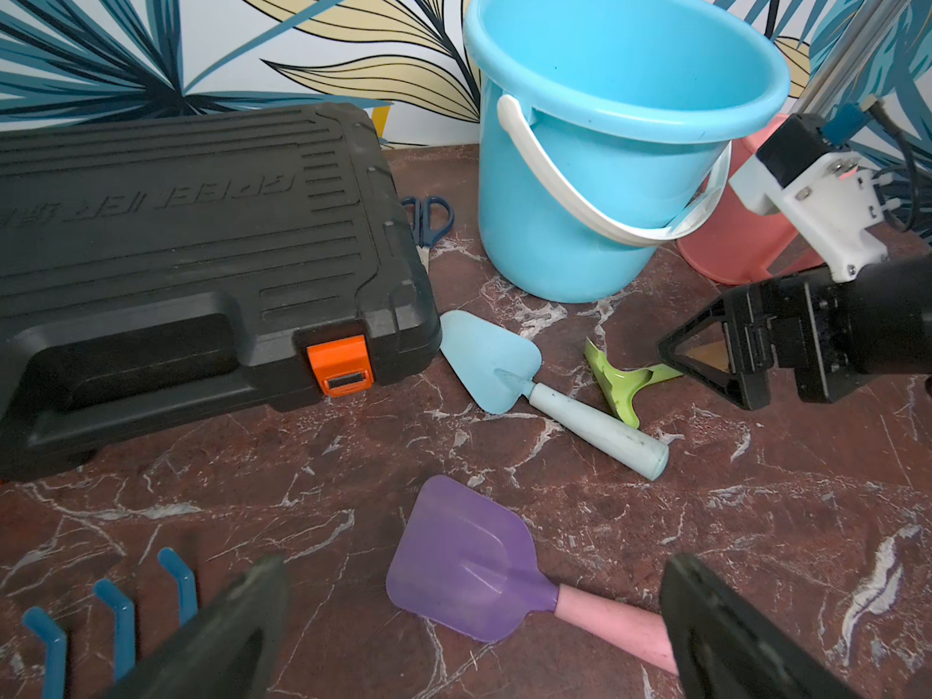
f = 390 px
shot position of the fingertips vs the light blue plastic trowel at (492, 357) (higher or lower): lower
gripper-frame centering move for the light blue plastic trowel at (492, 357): right: 1.6 cm and down: 6.9 cm
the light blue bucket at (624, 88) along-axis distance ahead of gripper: 36.2 cm
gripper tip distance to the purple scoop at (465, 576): 16.9 cm
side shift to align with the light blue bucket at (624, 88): right: 14.0 cm
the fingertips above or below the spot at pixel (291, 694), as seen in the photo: above
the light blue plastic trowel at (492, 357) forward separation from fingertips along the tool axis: 23.0 cm
